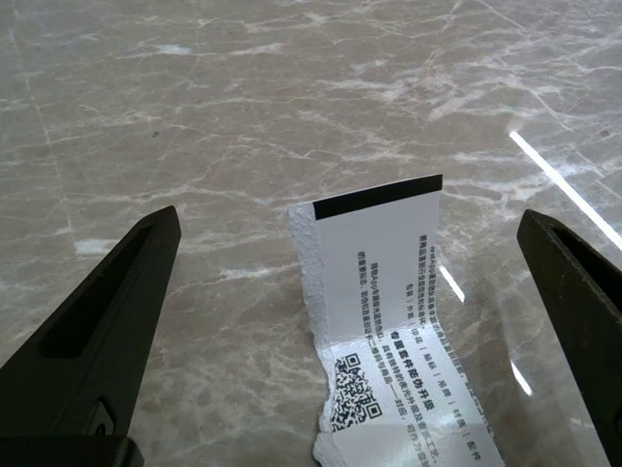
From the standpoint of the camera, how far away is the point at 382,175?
164 mm

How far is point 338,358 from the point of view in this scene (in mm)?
122

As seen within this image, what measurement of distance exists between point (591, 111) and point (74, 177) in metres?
0.20

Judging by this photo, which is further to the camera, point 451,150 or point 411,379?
point 451,150

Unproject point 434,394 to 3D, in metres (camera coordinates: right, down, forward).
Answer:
(0.032, 0.041, 0.116)

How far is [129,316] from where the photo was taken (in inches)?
3.36

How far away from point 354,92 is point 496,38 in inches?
3.31

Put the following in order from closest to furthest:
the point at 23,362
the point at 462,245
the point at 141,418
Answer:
1. the point at 23,362
2. the point at 141,418
3. the point at 462,245

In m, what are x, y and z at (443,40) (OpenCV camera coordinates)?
(0.063, -0.092, 0.218)

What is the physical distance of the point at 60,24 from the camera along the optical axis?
8.42 inches

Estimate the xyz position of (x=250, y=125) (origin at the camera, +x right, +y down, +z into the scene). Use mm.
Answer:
(-24, -42, 177)

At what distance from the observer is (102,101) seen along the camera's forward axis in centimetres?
18.2

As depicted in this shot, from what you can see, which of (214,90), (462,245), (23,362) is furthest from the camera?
(214,90)

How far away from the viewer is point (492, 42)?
0.718 feet

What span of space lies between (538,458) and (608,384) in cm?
4.3

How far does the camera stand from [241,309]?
131 millimetres

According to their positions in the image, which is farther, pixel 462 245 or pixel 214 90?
pixel 214 90

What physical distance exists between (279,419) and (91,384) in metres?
0.06

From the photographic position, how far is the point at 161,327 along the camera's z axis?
0.13m

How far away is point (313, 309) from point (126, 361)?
0.05 meters

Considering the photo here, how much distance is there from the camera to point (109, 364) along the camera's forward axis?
2.99 inches

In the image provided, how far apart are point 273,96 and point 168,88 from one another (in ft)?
0.14

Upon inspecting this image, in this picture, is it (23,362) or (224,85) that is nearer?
(23,362)
